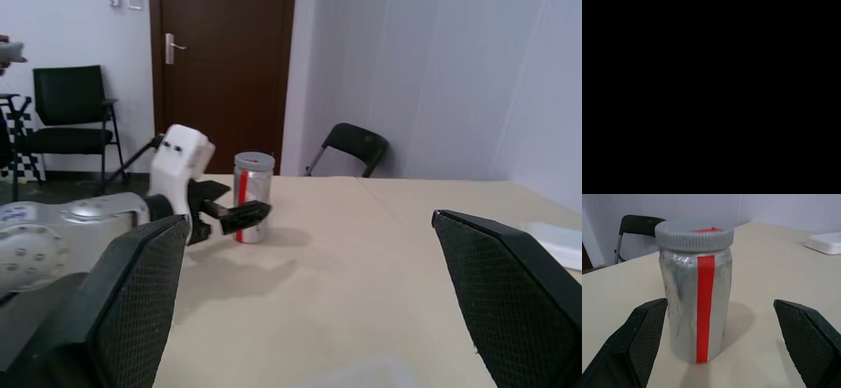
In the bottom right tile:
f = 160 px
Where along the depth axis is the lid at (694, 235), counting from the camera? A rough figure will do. 9 centimetres.
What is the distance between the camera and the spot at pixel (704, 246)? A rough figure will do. About 9 centimetres.
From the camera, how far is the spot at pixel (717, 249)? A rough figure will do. About 10 centimetres.
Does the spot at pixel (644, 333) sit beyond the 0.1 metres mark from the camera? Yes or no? no
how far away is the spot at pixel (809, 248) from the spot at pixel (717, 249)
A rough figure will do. Looks like 44 centimetres.
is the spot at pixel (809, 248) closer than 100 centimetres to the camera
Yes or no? yes
